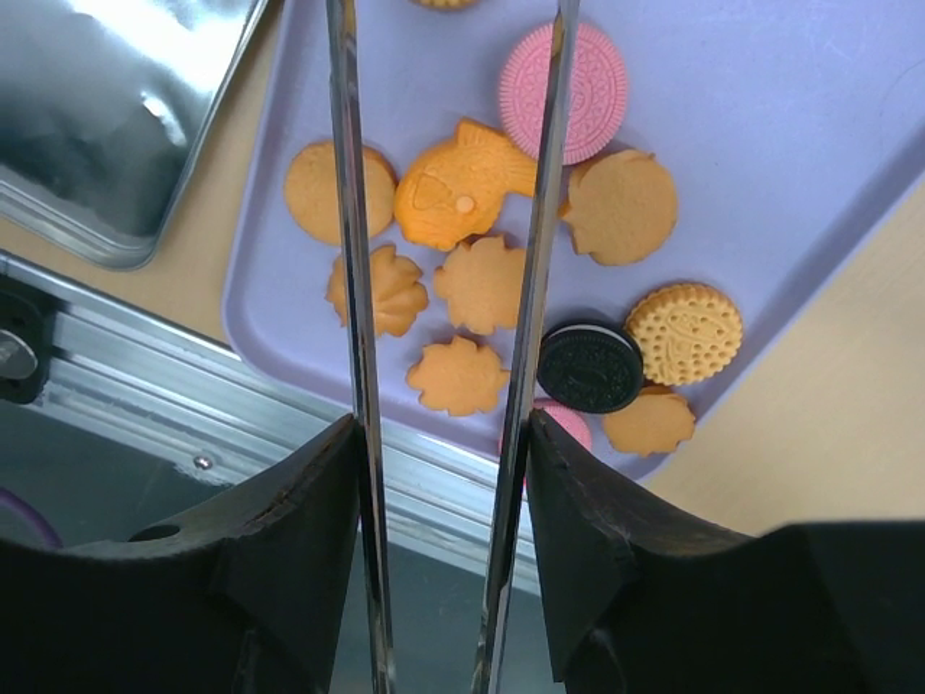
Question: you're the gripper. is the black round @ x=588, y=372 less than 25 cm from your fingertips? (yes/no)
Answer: yes

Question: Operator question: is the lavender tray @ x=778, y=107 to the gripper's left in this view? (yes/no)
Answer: no

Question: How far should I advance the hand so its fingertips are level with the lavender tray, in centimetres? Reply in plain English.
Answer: Close to 11.2 cm.

